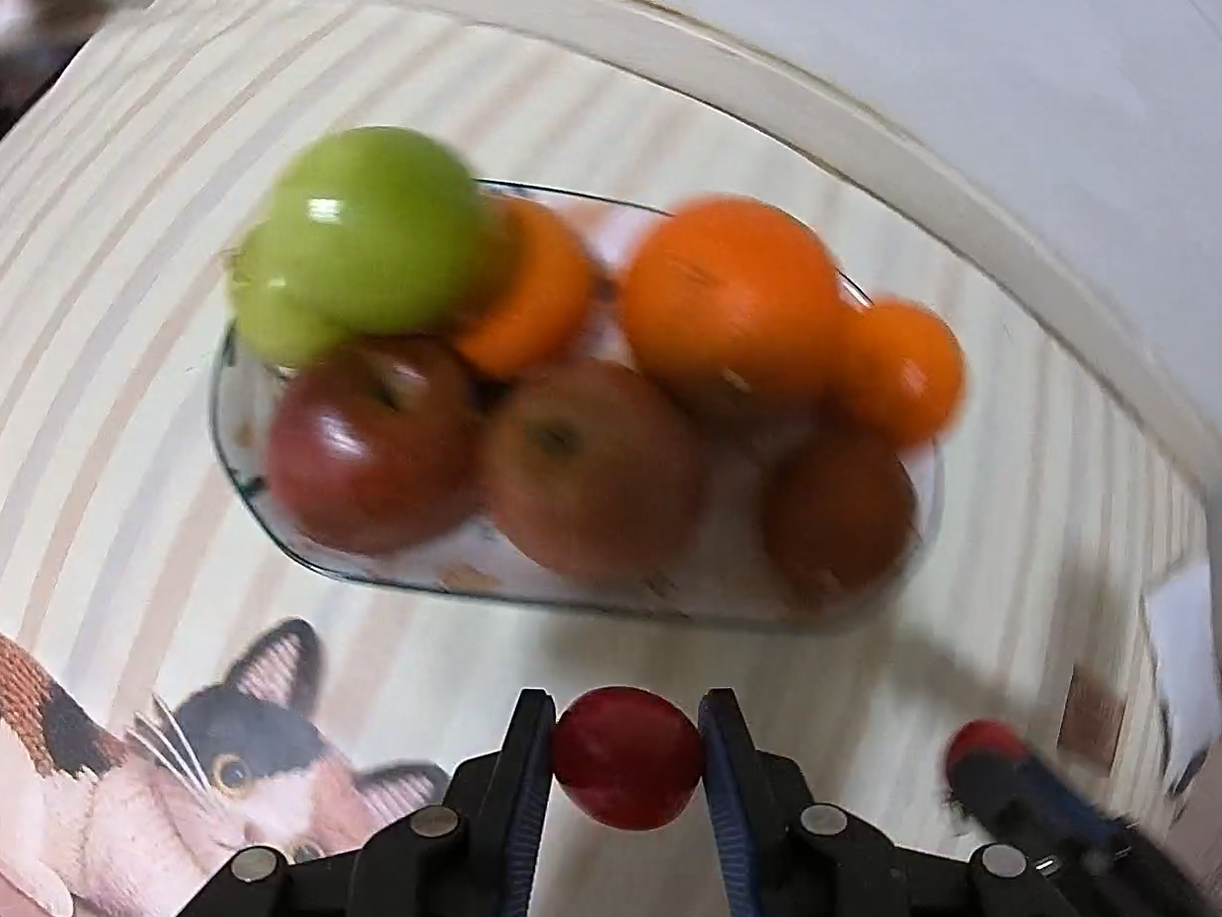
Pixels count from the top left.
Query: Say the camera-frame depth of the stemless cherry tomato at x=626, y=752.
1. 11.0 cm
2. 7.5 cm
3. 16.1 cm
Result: 1.
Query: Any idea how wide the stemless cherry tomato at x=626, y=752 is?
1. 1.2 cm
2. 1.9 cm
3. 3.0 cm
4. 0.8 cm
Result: 3.
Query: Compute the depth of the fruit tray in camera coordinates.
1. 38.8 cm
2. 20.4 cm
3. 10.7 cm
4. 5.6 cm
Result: 2.
